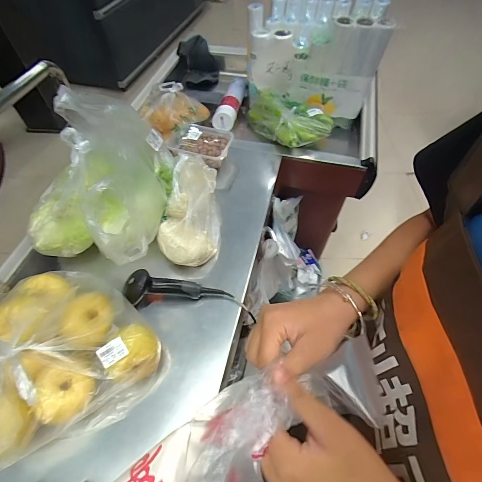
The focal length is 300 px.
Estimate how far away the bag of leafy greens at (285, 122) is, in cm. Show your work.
Opposite edges: (247, 110), (328, 136)
Actual size ≈ 24.7 cm
Size in pixels = √((328 - 247)² + (136 - 110)²) = 85 px
Distance from the camera = focal length × actual size / size in pixels = 300 × 24.7 / 85 = 87.2 cm
